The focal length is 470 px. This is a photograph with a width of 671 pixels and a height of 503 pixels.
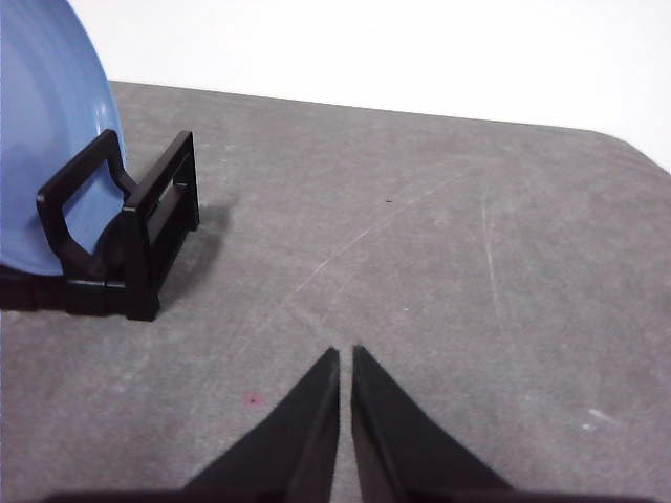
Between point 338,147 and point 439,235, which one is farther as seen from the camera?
point 338,147

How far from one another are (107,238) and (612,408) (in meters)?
0.330

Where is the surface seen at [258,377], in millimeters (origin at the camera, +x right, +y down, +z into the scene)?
(-48, 71, 264)

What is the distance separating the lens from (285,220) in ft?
1.340

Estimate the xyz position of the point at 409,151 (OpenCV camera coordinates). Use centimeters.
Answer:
(7.9, -12.0, 57.3)

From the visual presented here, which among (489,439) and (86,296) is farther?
(86,296)

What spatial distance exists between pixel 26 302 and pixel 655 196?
609mm

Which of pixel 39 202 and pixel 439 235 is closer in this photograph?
pixel 39 202

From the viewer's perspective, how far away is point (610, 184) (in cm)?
55.6

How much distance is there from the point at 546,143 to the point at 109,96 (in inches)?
21.55

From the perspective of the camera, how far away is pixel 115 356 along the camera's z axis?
266 mm

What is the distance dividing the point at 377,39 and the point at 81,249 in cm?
50.6

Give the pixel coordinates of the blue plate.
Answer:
(48, 147)

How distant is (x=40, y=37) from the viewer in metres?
0.316

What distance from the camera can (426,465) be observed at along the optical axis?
0.071 m

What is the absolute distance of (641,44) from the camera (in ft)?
2.124

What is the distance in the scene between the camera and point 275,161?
507mm

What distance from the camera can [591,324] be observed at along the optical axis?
0.336 meters
